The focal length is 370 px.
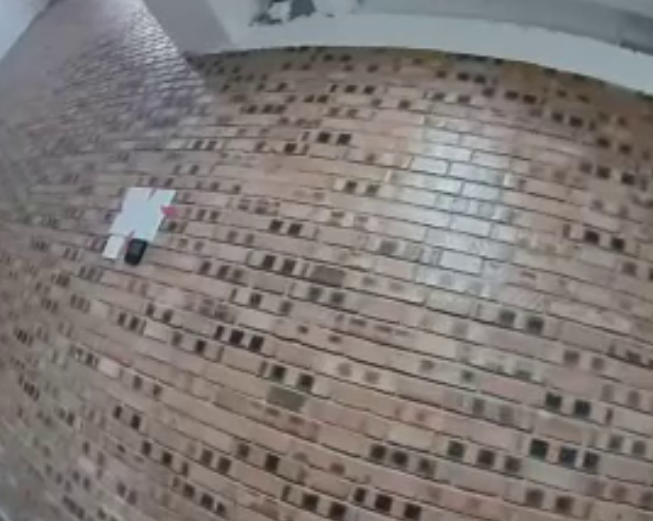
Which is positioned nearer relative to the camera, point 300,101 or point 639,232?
point 639,232

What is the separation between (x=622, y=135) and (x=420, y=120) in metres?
0.67

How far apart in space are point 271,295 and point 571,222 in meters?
0.89

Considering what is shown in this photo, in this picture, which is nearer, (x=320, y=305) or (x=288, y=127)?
(x=320, y=305)

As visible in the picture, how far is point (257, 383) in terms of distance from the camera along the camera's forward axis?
1031 millimetres

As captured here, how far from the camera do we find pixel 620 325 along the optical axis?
728mm

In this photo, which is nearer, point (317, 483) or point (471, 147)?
point (317, 483)

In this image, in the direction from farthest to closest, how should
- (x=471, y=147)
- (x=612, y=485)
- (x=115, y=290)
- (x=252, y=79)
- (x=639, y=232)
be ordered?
(x=252, y=79)
(x=115, y=290)
(x=471, y=147)
(x=639, y=232)
(x=612, y=485)

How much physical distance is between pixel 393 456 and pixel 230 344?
584 mm

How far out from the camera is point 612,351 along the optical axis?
2.320 feet

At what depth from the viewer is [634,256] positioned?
0.79m

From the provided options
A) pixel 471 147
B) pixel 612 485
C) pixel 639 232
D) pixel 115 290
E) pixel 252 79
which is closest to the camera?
pixel 612 485

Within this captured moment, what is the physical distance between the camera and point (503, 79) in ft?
3.98

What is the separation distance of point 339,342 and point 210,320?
439 mm

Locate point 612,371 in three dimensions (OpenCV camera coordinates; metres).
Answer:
(0.688, 0.244, 0.687)

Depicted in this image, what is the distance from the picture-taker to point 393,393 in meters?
0.88

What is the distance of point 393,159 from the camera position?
119.2 centimetres

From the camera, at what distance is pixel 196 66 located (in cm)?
189.4

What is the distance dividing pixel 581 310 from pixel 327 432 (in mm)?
740

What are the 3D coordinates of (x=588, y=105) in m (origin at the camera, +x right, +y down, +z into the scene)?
(0.826, -0.586, 1.055)

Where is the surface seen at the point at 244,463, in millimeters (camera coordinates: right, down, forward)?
(-253, 538, 948)

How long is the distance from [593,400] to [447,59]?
51.20 inches

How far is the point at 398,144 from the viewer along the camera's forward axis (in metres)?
1.21
